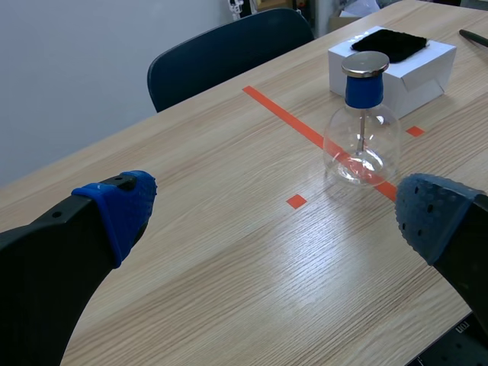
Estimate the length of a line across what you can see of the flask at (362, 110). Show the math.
True size ≈ 15.8 cm
Opposite edges: (362, 52), (362, 186)
Size in the image = 186 - 52 = 134 px
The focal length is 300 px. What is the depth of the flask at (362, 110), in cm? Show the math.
Depth = focal length · true size / size in the image = 300 · 15.8 / 134 = 35.4 cm
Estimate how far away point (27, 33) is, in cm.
125.8
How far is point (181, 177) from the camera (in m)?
0.478
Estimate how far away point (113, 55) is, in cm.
147.8
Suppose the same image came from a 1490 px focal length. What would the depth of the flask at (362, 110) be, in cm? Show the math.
Depth = focal length · true size / size in the image = 1490 · 15.8 / 134 = 175.7 cm
